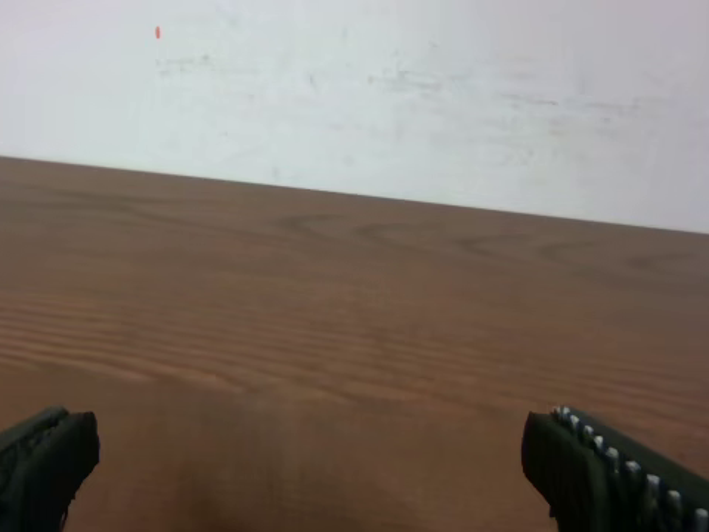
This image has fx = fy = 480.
Q1. How much distance separates the camera from the pale wall at (x=353, y=89) in centimeters? A rough figure will do. Format: JSON
A1. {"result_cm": 56}

Q2. Given the spot at pixel (x=624, y=21) and the spot at pixel (x=448, y=507), return the one closer to the camera. Format: JSON
A2. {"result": "spot at pixel (x=448, y=507)"}

Q3. Let me check the distance from the spot at pixel (x=84, y=120) to the pale wall at (x=353, y=89). (in centimeters) A rough figure will do. Format: JSON
A3. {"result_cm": 33}

Q4. How far is it from the spot at pixel (x=560, y=222) over to the spot at pixel (x=448, y=507) in centimeters? A rough figure will do. Format: JSON
A4. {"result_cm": 46}

Q5. the camera and the spot at pixel (x=245, y=231) more than 22 cm apart? Format: JSON
A5. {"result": true}

Q6. Work out how far the spot at pixel (x=560, y=222) is from the camera's viewpoint. (in centimeters) A rough figure will do. Format: JSON
A6. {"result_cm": 64}

